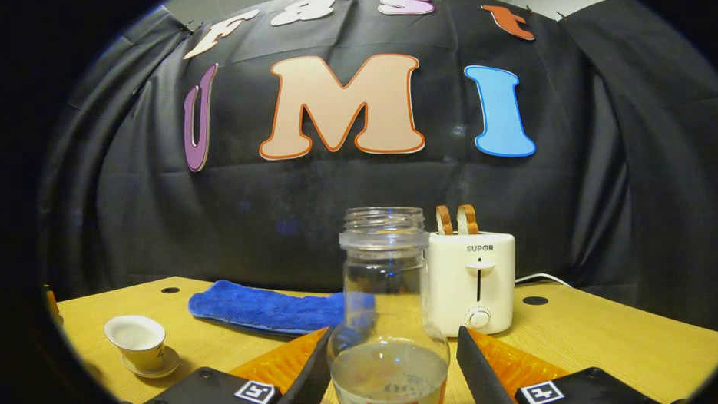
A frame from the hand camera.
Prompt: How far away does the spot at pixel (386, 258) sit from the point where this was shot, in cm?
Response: 9.4 centimetres

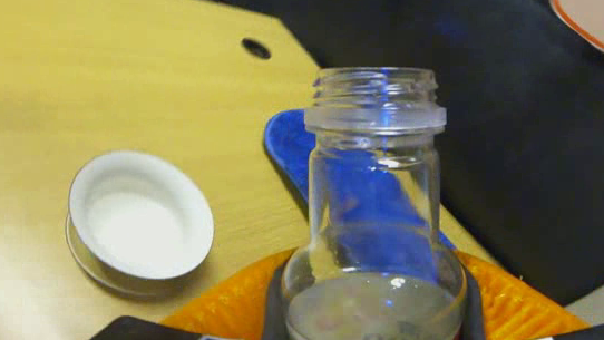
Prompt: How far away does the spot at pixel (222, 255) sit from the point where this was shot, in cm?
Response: 30.1 centimetres

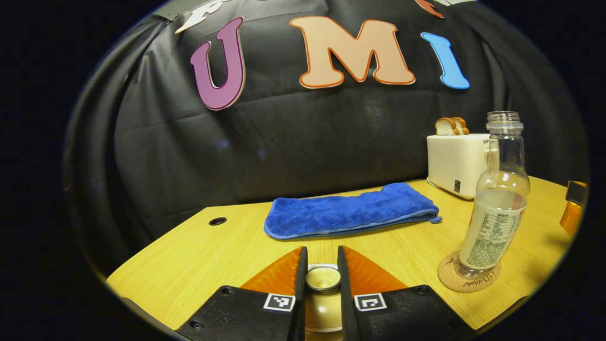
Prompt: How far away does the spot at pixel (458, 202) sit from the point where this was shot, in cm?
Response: 27.3 centimetres

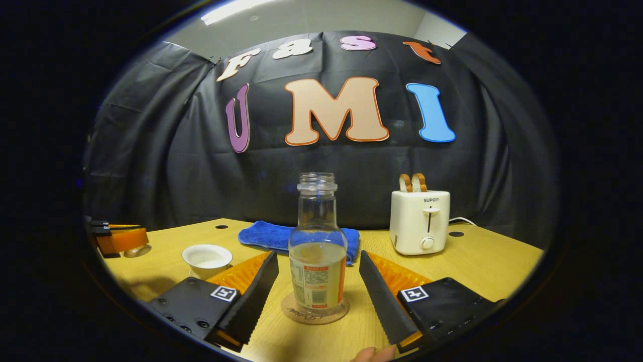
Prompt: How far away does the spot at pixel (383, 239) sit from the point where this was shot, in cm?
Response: 47.0 centimetres

